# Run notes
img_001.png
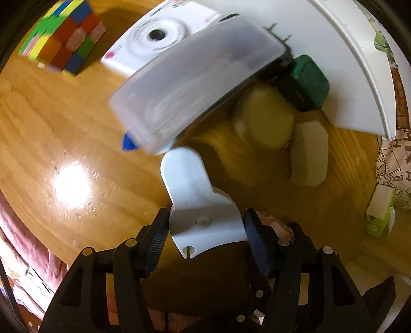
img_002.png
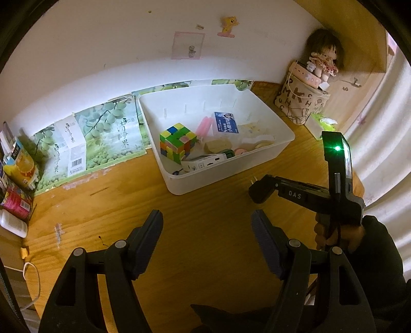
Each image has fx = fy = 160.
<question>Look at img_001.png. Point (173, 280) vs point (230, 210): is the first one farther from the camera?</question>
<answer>yes</answer>
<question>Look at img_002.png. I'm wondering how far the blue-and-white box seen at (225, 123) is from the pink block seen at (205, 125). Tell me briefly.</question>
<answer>approx 5.2 cm</answer>
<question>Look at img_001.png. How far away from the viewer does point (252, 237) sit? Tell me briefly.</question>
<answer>Estimated at 9.0 cm.</answer>
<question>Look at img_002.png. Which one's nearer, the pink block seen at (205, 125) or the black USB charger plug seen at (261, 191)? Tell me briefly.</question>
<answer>The black USB charger plug is nearer the lens.</answer>
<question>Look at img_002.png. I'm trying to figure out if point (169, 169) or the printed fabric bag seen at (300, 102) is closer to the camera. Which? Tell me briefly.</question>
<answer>It looks like point (169, 169) is nearer.</answer>
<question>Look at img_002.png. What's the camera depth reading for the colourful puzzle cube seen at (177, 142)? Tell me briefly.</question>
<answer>Around 29.4 cm.</answer>
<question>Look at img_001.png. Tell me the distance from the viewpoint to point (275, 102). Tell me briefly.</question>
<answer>10.3 cm.</answer>
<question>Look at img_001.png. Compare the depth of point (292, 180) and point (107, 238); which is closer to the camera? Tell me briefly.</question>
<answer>I'd say point (107, 238).</answer>
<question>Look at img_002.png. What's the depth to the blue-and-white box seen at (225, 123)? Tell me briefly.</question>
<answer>The camera is 38.1 cm from the blue-and-white box seen at (225, 123).</answer>
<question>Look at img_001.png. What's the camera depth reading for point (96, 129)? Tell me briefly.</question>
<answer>Estimated at 9.7 cm.</answer>
